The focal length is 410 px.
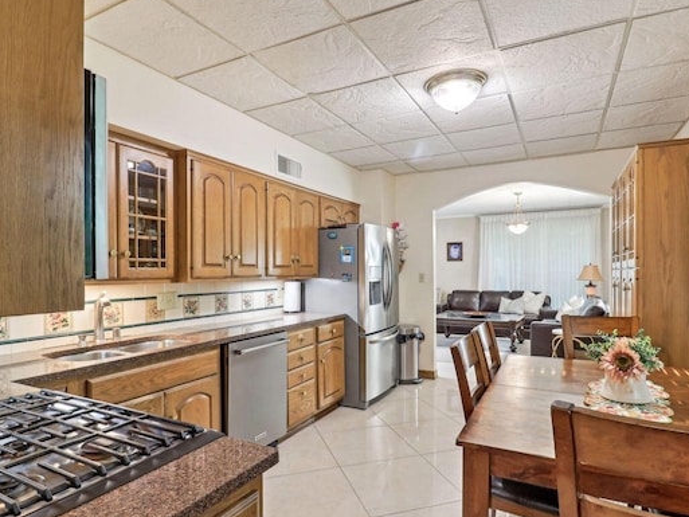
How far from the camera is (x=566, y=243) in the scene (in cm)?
807

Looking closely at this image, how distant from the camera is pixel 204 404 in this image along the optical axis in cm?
238

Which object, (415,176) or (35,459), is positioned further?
(415,176)

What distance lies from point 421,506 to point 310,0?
257 cm

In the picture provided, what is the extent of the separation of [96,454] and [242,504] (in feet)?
1.08

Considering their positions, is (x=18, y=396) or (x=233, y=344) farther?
(x=233, y=344)

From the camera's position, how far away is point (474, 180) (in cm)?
465

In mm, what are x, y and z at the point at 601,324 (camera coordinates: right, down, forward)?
(1576, 405, 2466)

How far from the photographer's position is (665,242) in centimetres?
248

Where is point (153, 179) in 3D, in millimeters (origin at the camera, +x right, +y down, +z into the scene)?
(-1157, -480, 2543)

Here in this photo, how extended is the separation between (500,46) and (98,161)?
2104 mm

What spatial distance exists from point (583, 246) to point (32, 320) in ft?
28.0

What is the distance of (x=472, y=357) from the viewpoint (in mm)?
1845

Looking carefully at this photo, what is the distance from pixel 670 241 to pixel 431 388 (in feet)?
8.63

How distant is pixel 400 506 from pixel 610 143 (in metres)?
3.63

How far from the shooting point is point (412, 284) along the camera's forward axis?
191 inches

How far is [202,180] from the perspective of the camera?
109 inches

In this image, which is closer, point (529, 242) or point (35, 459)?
point (35, 459)

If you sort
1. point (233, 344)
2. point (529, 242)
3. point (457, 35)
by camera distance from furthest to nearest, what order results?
1. point (529, 242)
2. point (233, 344)
3. point (457, 35)

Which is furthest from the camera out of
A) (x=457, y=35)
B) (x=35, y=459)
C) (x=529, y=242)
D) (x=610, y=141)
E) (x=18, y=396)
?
(x=529, y=242)

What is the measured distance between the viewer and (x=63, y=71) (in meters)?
0.69

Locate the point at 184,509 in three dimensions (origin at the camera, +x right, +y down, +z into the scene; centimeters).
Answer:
(-27, 42, 69)

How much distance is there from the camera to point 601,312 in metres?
4.45
